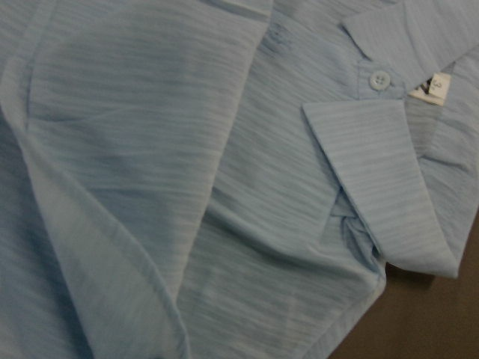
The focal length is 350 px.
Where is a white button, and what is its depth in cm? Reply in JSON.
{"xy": [379, 78], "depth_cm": 21.3}
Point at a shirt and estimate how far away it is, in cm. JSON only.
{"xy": [225, 187], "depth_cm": 18.2}
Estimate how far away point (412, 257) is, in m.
0.183
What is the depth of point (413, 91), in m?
0.216
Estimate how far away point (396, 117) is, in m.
0.209
